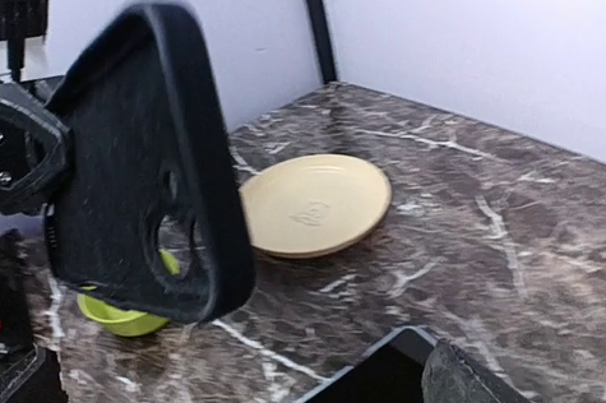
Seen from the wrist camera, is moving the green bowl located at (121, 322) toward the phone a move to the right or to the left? right
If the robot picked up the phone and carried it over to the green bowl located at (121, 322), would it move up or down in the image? up
